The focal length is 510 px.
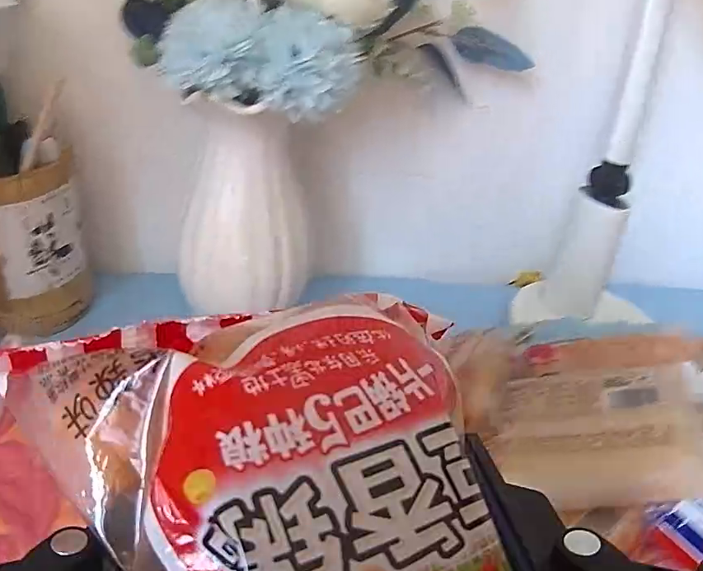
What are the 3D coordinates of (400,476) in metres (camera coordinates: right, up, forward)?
(0.007, -0.028, 0.072)

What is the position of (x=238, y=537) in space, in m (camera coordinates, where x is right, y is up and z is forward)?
(-0.015, -0.034, 0.061)

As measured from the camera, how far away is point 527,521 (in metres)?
0.08

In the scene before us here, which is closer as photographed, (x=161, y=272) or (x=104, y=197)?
(x=104, y=197)

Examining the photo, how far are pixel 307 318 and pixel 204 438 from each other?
0.03 m

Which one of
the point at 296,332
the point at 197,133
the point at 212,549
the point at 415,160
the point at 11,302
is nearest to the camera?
the point at 212,549

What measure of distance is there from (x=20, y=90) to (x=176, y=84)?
177mm

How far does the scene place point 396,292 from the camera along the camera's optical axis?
1.423ft

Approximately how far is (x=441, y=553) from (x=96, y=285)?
0.40 m

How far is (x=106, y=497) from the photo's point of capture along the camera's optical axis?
0.07 meters

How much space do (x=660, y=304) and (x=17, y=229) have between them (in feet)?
1.92

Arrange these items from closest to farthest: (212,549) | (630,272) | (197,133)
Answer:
1. (212,549)
2. (197,133)
3. (630,272)

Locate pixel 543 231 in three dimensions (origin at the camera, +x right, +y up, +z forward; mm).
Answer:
(180, 52, 452)

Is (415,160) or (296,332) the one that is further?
(415,160)

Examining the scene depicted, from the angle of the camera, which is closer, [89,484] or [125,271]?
[89,484]

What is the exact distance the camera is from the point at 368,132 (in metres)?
0.38

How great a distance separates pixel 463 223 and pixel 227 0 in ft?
0.91

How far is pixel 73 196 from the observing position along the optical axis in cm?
32.0

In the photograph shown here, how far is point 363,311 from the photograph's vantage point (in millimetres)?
95

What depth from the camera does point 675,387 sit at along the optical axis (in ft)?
0.77

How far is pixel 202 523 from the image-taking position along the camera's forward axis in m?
0.06

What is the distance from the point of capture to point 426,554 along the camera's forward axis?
67 mm

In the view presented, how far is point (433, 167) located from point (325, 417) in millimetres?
358
